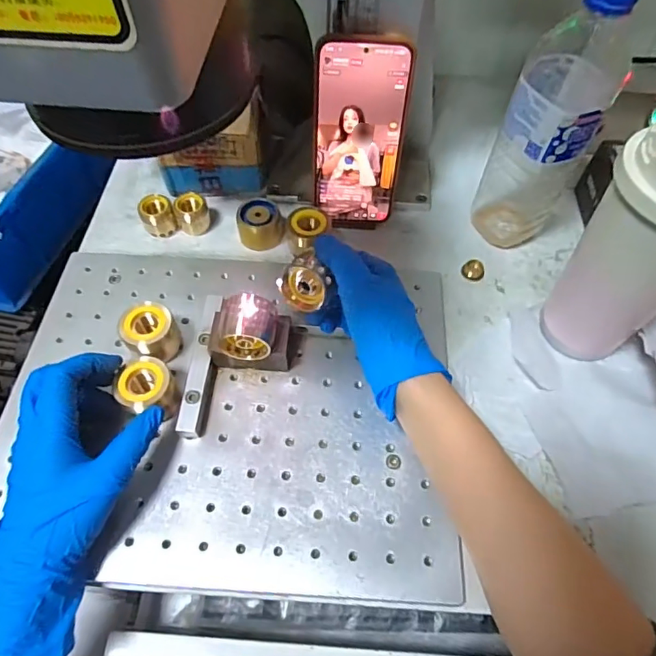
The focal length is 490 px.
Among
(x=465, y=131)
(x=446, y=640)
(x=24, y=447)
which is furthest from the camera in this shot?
(x=465, y=131)

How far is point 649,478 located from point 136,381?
0.37 m

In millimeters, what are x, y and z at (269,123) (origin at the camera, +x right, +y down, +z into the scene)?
(-53, -185, 444)

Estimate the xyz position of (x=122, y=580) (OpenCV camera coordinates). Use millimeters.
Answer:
(-133, 164, 322)

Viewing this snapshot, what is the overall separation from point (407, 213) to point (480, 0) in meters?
0.41

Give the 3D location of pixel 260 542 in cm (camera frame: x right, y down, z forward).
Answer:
(-4.5, 14.4, 33.2)

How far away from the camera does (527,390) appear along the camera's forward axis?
1.291ft

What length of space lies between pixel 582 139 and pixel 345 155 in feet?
0.62

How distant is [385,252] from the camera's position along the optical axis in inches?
18.31

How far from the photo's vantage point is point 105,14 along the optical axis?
108 mm

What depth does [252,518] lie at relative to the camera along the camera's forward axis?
0.34 meters

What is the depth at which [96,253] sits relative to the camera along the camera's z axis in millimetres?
457

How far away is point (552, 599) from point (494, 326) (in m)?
0.21

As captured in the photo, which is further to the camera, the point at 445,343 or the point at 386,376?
the point at 445,343

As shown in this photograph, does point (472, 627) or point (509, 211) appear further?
point (509, 211)

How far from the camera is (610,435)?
363mm

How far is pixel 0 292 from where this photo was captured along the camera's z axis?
2.181ft

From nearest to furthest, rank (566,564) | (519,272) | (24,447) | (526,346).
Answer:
(566,564) < (24,447) < (526,346) < (519,272)

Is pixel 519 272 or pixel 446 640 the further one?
pixel 519 272

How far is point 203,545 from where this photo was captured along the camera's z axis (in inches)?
13.01

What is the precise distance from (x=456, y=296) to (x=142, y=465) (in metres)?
0.30

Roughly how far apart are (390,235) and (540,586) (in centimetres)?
31.3

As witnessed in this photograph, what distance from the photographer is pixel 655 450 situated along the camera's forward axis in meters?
0.35
